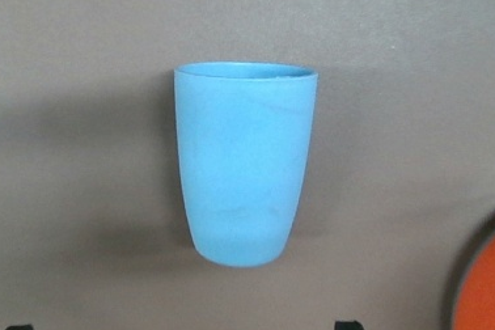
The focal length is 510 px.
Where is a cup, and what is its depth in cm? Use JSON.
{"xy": [244, 113], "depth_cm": 24.8}
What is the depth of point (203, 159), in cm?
26.2
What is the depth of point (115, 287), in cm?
33.6
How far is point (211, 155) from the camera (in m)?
0.259
